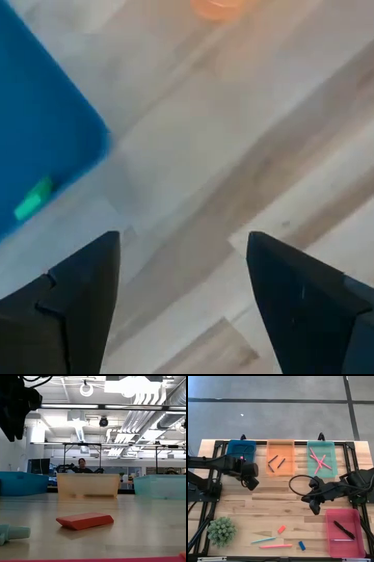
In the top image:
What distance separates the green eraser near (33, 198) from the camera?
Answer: approximately 20.5 cm
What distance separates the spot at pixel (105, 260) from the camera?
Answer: approximately 8.2 cm
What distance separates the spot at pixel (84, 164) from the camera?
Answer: approximately 24.6 cm
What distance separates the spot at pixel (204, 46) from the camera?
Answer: approximately 24.2 cm
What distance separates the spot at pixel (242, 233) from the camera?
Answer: approximately 25.5 cm
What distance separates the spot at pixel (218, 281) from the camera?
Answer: approximately 25.8 cm
